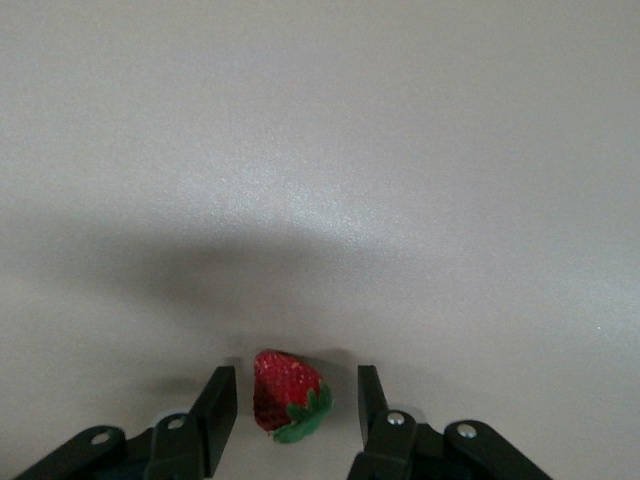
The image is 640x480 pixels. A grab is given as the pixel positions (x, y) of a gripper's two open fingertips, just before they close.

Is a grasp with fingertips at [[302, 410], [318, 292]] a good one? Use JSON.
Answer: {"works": false, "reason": "finger_hits_object"}

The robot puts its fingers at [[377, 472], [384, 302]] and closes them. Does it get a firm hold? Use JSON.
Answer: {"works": false, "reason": "misses"}

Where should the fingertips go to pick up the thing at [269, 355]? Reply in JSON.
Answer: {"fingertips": [[208, 437], [364, 341]]}

